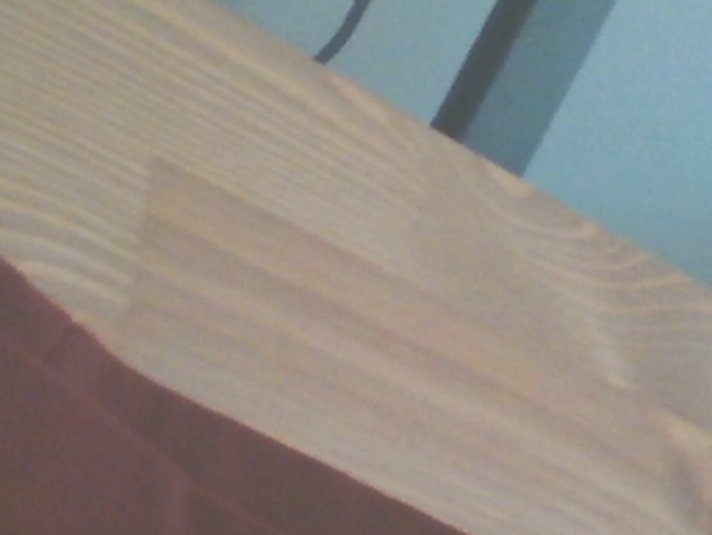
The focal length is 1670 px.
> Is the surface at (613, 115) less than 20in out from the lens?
no
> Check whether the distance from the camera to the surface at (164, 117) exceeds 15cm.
yes
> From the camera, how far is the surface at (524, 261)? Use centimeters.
39.8cm
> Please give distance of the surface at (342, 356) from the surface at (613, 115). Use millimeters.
492mm
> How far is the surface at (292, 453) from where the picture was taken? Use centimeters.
32.0cm
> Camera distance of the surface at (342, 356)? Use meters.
0.345m
